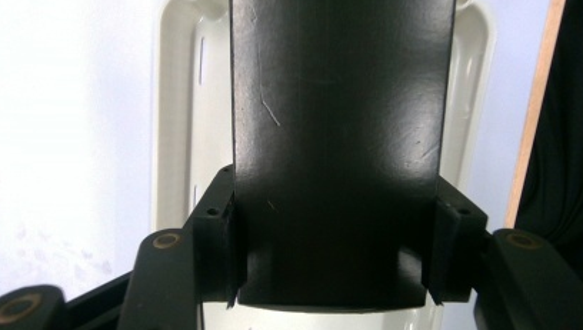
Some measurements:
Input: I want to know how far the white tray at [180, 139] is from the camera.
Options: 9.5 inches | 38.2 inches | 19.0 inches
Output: 9.5 inches
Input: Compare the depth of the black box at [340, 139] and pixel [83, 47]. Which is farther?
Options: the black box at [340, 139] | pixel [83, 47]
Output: pixel [83, 47]
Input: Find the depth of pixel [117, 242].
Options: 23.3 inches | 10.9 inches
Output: 10.9 inches
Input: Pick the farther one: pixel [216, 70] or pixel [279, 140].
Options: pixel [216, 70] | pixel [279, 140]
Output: pixel [216, 70]
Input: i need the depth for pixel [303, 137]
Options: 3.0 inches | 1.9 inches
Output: 3.0 inches
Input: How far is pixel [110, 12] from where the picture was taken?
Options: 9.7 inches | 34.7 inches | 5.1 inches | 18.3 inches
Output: 9.7 inches
